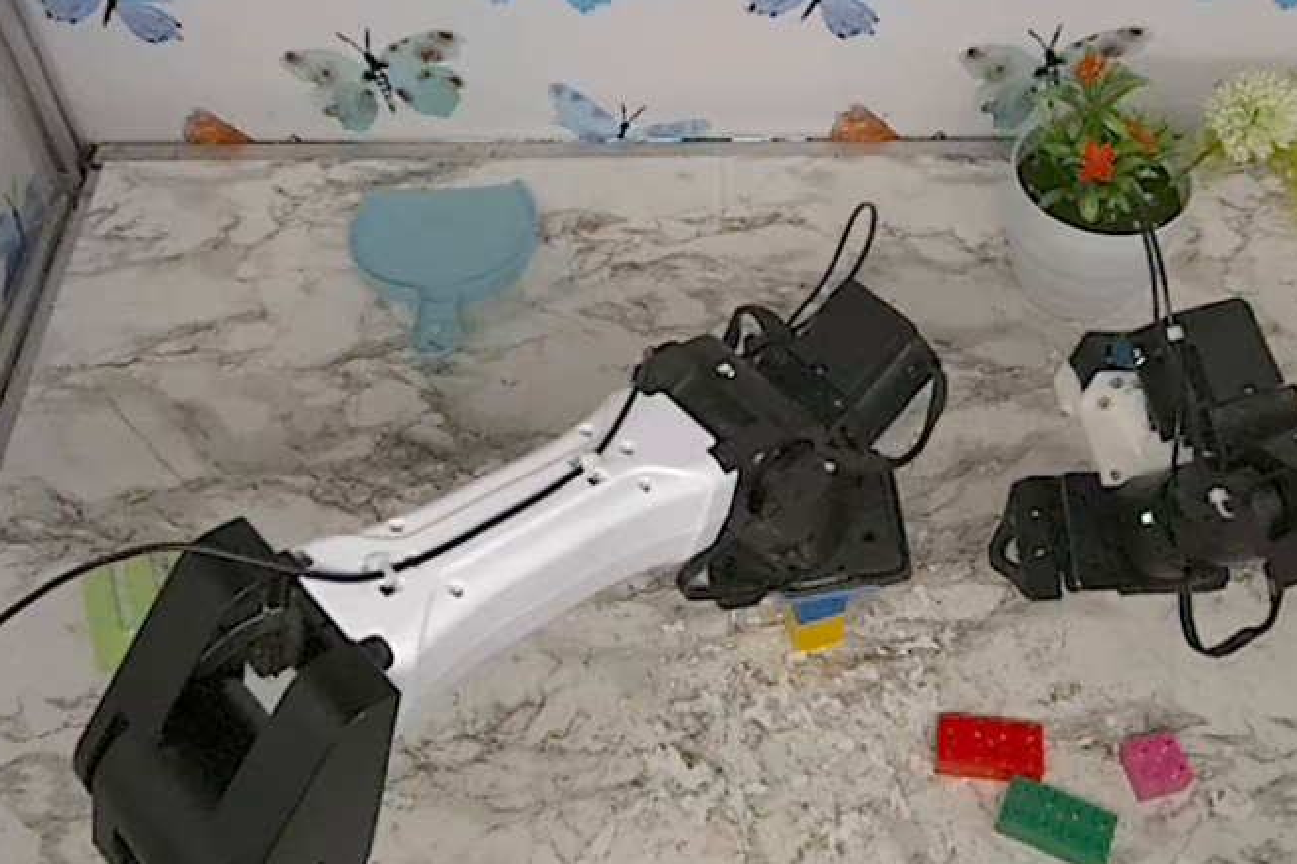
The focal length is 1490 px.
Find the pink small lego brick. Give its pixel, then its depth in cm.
(1157, 764), 88.6 cm
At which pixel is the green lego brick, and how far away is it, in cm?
(1072, 831), 86.4 cm
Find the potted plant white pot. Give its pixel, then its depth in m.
(1100, 184), 1.016 m
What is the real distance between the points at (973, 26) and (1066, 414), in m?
0.433
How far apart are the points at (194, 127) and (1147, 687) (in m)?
0.871
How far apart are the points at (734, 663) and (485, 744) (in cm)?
16.3
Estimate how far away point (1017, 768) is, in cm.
89.1
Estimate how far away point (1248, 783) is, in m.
0.899
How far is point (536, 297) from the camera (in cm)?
114.4
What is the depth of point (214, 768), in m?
0.503
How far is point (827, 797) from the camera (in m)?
0.894
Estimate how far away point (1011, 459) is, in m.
1.048
